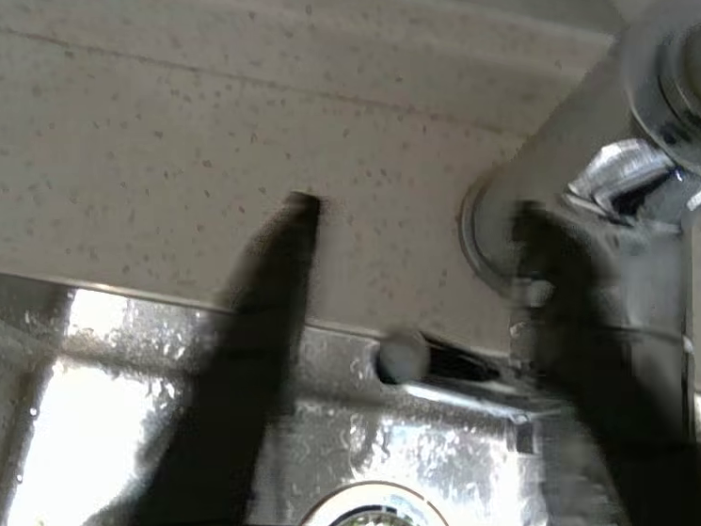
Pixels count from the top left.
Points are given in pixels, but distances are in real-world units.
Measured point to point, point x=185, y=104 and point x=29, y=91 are 2.3 inches apart.
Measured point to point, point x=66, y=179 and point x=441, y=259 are 5.9 inches apart.
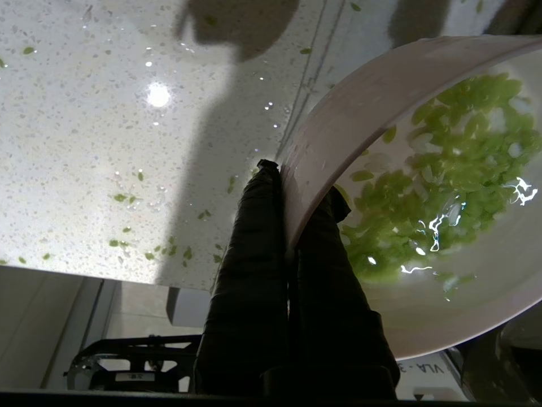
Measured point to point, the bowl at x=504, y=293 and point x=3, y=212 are 14.8 inches apart.
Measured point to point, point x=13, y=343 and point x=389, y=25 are 31.4 inches apart.
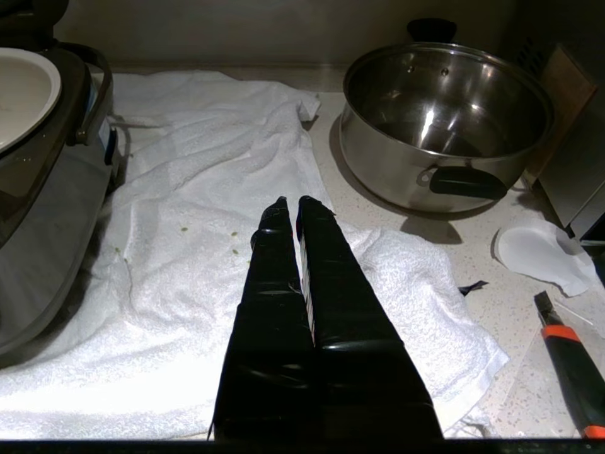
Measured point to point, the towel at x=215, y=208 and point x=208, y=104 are 8.3 inches apart.
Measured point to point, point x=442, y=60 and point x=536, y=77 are 5.1 inches apart.
